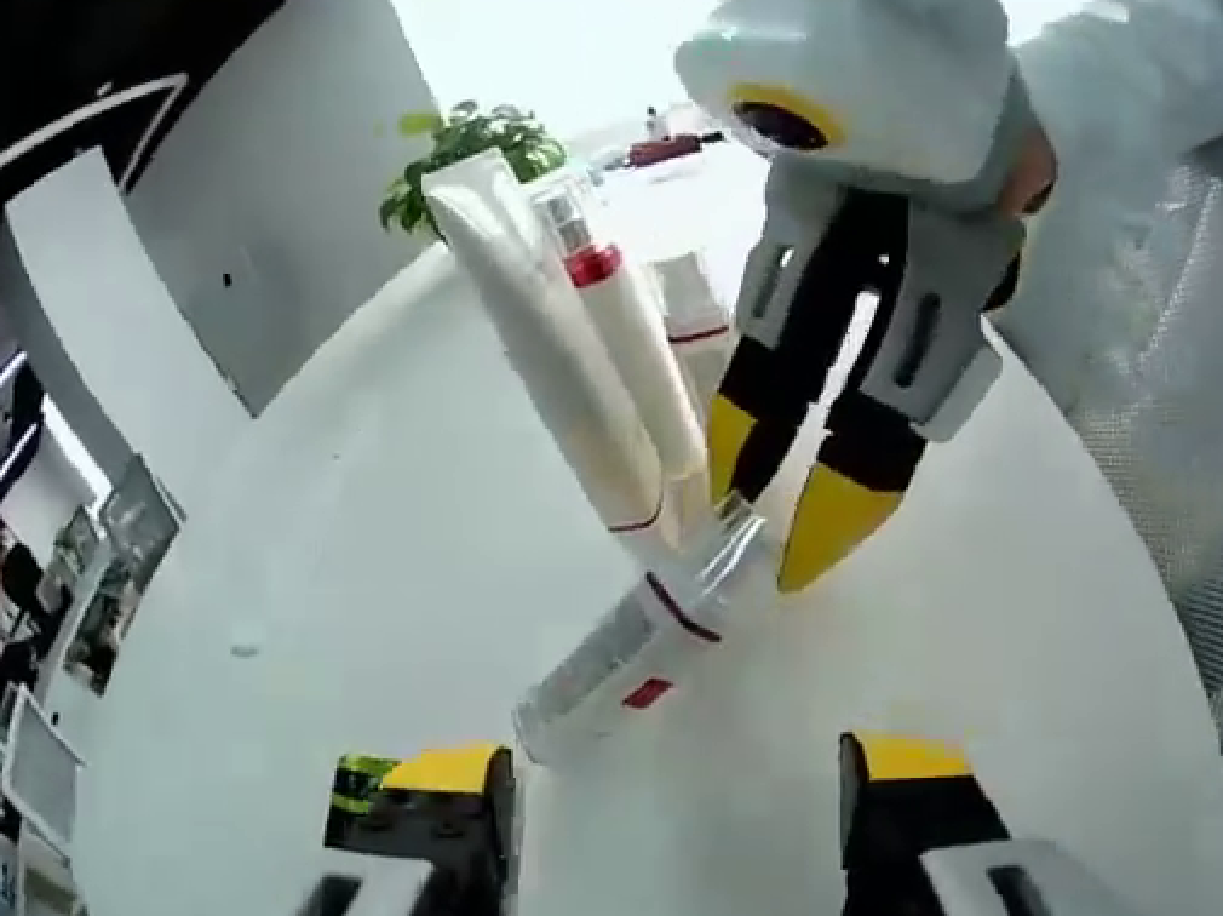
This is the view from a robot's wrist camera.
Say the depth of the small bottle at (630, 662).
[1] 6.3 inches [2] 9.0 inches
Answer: [1]
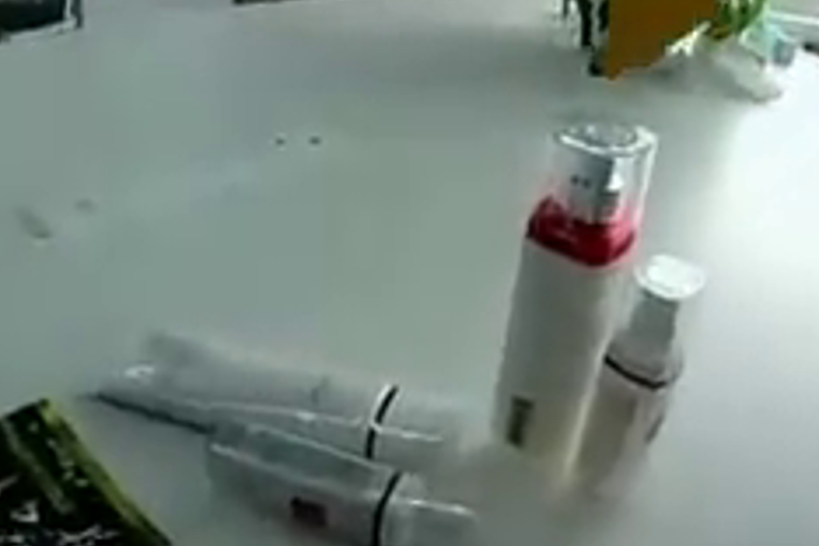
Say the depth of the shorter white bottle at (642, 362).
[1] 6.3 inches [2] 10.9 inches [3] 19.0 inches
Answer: [2]
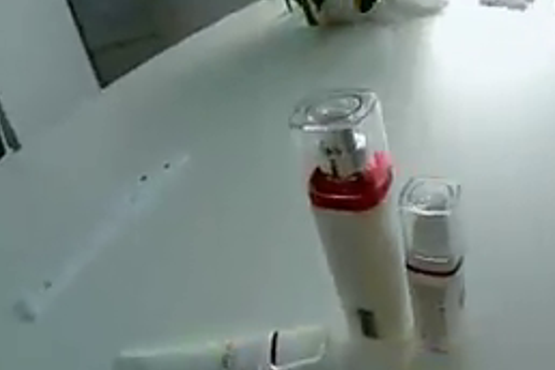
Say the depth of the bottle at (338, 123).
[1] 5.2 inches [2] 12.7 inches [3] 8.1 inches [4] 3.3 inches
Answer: [3]
